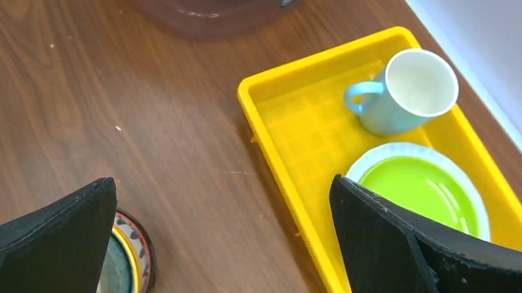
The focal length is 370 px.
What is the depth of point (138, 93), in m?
0.486
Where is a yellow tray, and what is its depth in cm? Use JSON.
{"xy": [309, 138], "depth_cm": 48.4}
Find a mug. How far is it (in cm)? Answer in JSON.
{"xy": [415, 89], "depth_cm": 42.0}
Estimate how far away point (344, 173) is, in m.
0.473
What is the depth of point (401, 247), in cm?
8.9
